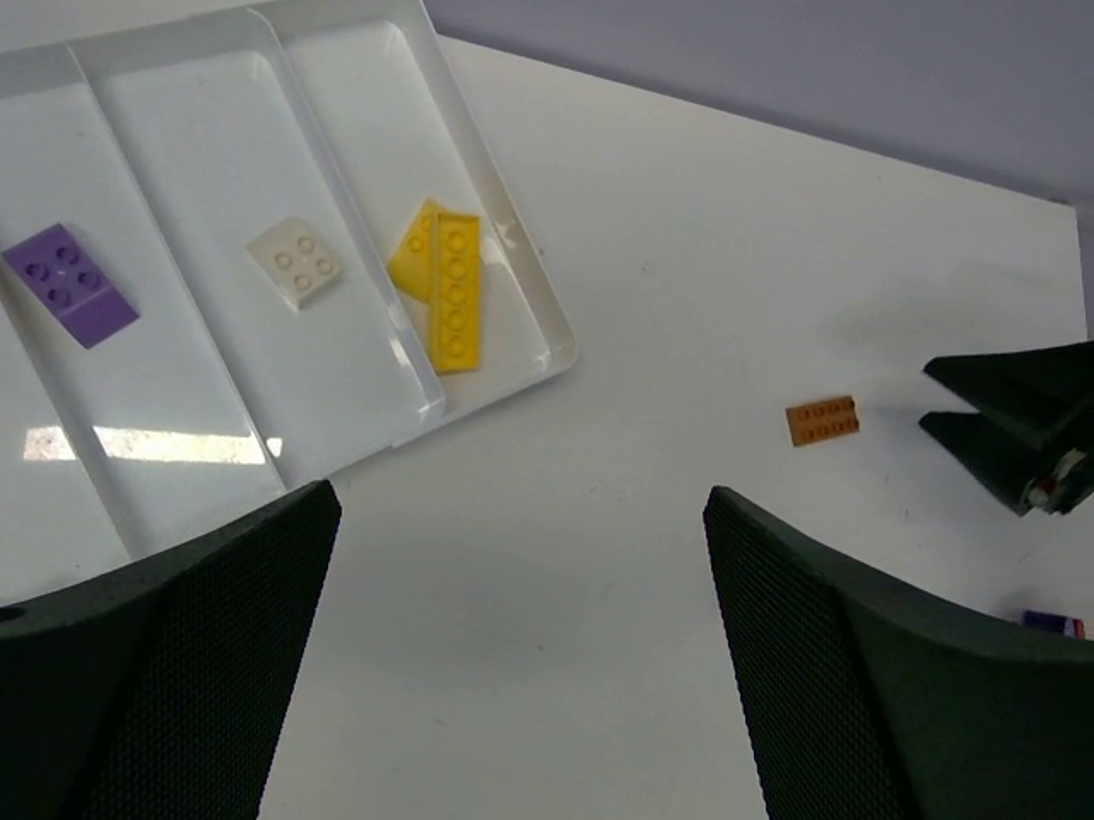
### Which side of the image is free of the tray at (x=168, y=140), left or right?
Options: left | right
right

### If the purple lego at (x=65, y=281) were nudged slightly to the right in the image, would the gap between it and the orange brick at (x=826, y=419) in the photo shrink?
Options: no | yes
yes

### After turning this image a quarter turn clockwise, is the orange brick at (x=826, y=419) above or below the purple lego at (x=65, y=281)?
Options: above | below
below

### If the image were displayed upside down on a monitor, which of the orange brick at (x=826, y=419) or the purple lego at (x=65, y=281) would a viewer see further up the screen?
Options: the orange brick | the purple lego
the orange brick

